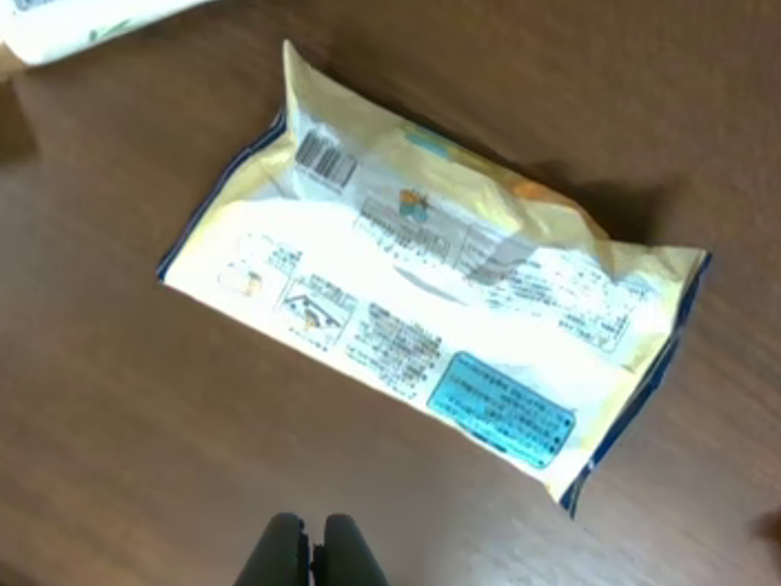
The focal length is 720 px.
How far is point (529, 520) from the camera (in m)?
0.368
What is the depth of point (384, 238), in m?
0.305
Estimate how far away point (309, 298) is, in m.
0.326
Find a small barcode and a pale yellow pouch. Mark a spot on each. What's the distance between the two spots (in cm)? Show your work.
Small barcode: pixel (327, 160), depth ~ 30.3 cm
Pale yellow pouch: pixel (371, 245), depth ~ 30.9 cm
Difference in the image plane ~ 4.0 cm
Depth difference = 30.9 - 30.3 = 0.6 cm
Straight-line distance = sqrt(difference in the image plane**2 + depth difference**2) = sqrt(4.0**2 + 0.6**2) = 4.0 cm
